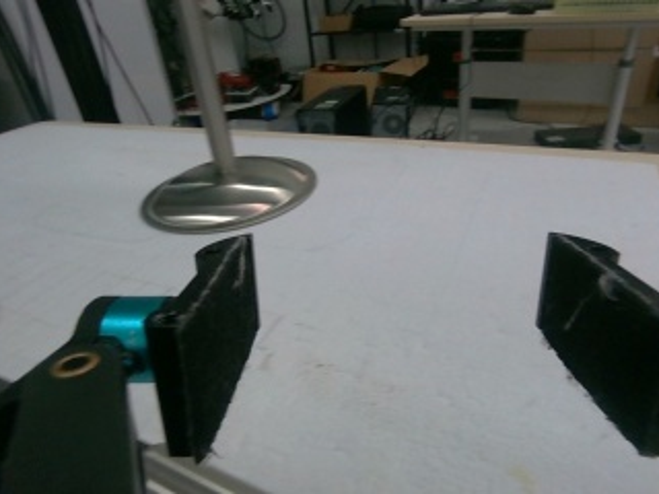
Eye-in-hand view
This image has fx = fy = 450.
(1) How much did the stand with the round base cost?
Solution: The photo can't show that.
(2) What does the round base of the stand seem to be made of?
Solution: It seems to be made of shiny, silvery metal.
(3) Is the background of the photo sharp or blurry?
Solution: The background looks somewhat blurry, with little fine detail visible.
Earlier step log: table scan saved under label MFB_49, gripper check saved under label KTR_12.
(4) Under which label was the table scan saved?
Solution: The table scan was saved under label MFB_49.
(5) How much farther off is the spot at pixel <46, 266> than the spot at <190, 474> in cm? Round it.
Solution: I'd say 15cm.
(6) I'd like to know the distance between the spot at pixel <334, 204> and the spot at <190, 474>. Report lengths in cm. Round it.
Solution: It's about 22cm.
(7) Which is closer to the camera if you compare the spot at pixel <466, 455> and the spot at pixel <334, 204>?
Solution: The spot at pixel <466, 455>, by the look of it.
